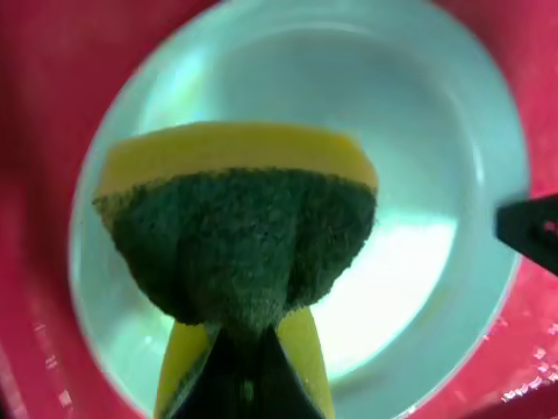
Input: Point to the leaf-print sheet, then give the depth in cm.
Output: I don't see the leaf-print sheet anywhere in the frame.
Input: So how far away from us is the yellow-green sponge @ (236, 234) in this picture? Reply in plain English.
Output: It's about 8cm away.
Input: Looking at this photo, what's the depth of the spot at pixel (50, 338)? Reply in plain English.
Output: Depth: 13cm.
